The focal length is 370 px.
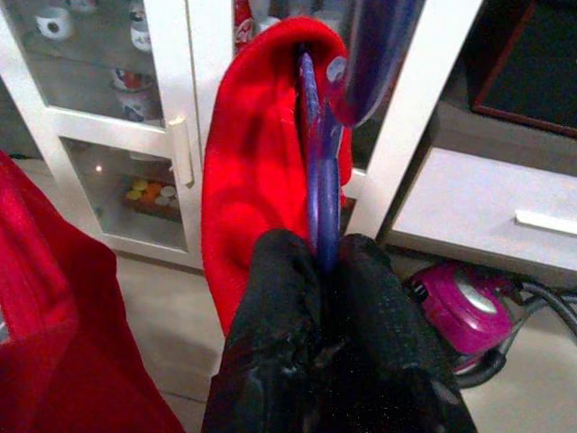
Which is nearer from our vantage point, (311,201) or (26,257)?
(311,201)

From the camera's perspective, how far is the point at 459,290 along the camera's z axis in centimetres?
80.9

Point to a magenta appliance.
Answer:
(454,307)

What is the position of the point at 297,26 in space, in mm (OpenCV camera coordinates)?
(3, -66, 129)

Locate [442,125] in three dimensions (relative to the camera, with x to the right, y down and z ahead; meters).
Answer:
(0.230, -0.130, 0.548)

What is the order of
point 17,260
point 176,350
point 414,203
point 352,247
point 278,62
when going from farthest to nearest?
point 176,350
point 414,203
point 17,260
point 278,62
point 352,247

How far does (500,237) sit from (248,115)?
67.4 centimetres

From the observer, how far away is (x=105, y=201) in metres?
0.914

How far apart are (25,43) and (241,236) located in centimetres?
72.0

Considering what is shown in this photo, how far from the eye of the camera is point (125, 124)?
694mm

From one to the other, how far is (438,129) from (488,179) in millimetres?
126

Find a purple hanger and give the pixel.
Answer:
(316, 134)

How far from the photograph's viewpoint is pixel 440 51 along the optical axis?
45.4 centimetres

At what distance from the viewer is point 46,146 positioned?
74.6cm

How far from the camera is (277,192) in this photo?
0.463ft

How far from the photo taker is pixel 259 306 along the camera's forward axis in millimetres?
63

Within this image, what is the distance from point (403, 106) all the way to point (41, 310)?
1.569 ft

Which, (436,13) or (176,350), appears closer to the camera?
(436,13)

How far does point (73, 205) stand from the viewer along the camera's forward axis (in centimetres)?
88.2
